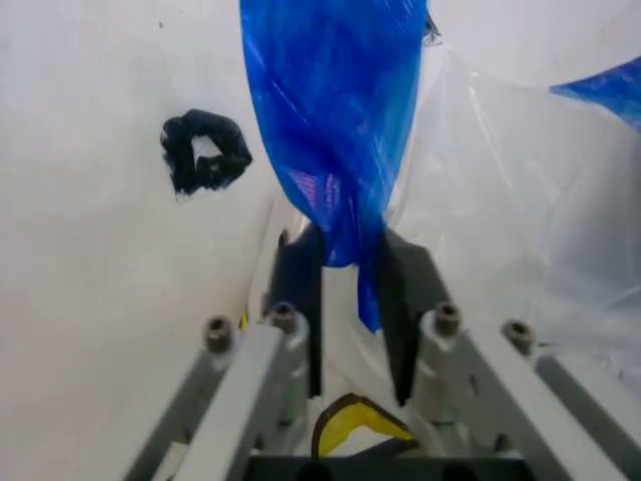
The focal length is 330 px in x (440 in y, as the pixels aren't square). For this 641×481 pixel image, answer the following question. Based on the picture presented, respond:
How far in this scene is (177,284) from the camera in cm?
27.2

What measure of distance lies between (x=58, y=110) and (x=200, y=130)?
0.286 feet

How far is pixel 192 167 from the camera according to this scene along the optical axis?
241 millimetres

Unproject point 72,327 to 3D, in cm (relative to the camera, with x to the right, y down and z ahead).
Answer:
(-19.6, 5.1, 25.6)

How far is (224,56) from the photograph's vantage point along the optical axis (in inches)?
8.89

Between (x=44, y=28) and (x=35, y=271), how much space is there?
0.406 feet

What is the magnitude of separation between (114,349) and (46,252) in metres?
0.081

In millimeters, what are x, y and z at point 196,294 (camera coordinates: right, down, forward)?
(-106, 34, 281)

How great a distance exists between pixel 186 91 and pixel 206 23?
3.6 cm

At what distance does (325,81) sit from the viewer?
0.117 metres

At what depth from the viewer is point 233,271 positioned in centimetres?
28.6

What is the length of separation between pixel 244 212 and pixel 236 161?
33 mm

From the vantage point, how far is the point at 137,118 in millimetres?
221

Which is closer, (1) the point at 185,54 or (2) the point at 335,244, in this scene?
(2) the point at 335,244

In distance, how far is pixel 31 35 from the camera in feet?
0.646

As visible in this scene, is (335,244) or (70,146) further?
(70,146)

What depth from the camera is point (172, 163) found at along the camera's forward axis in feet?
0.774

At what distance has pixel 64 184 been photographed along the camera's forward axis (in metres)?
0.220

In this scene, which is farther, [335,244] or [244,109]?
[244,109]

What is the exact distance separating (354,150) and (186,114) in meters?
0.157

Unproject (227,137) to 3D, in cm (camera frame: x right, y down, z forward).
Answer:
(-6.8, -5.8, 24.2)
